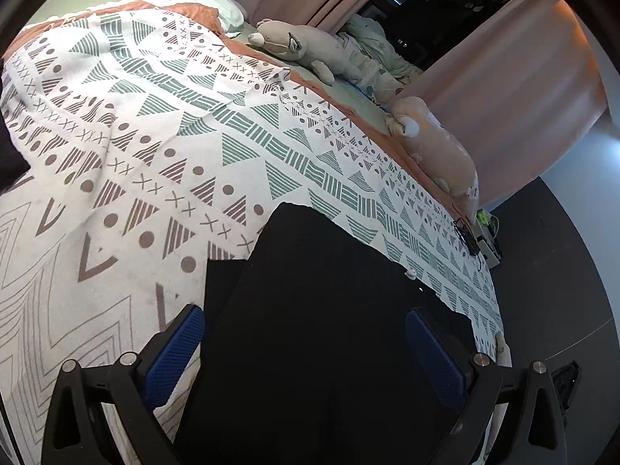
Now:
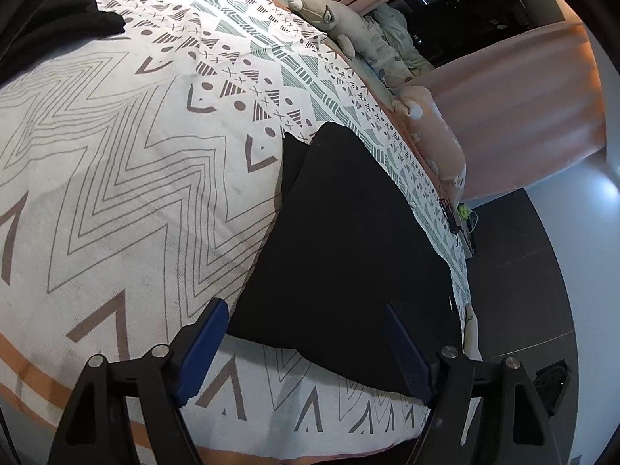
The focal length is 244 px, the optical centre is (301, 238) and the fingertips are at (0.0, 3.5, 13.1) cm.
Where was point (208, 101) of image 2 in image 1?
[109, 248]
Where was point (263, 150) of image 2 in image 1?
[179, 298]
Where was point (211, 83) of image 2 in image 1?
[116, 213]
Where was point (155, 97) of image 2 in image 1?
[46, 280]
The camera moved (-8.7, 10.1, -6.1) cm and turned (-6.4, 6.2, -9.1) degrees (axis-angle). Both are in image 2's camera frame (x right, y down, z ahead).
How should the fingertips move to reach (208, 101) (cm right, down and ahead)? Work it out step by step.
In image 1: (109, 248)
Lens distortion: too large to triangulate
Depth ~ 19.7 cm
Right of the camera ~ -8.9 cm
Down from the camera ~ -13.2 cm
Offset = (right, down, depth) - fingertips = (-8.9, -13.2, 19.7) - (0.0, 3.5, 13.1) = (-8.9, -16.7, 6.6) cm
Is that point where the fingertips would close? no
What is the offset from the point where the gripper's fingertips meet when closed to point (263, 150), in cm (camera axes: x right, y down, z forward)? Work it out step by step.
In image 1: (179, 298)
Lens distortion: too large to triangulate
Depth ~ 23.3 cm
Right of the camera ~ -3.8 cm
Down from the camera ~ -8.9 cm
Offset = (right, down, depth) - fingertips = (-3.8, -8.9, 23.3) - (0.0, 3.5, 13.1) = (-3.8, -12.4, 10.2) cm
Is that point where the fingertips would close? no
